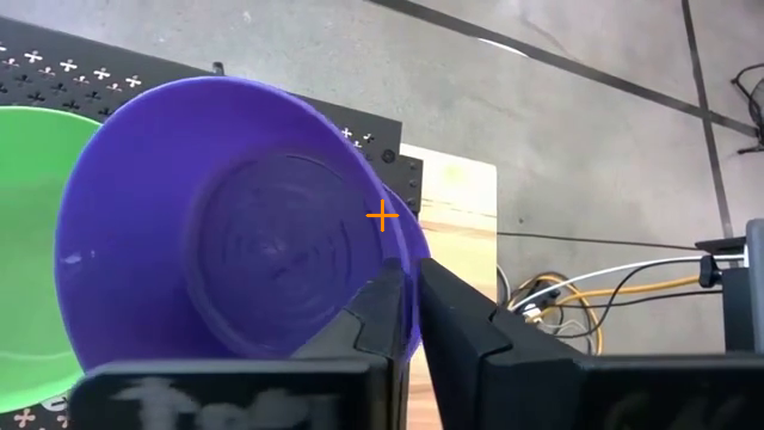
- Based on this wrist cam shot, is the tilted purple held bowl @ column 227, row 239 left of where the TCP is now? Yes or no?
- Yes
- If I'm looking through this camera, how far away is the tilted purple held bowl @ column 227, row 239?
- 149 mm
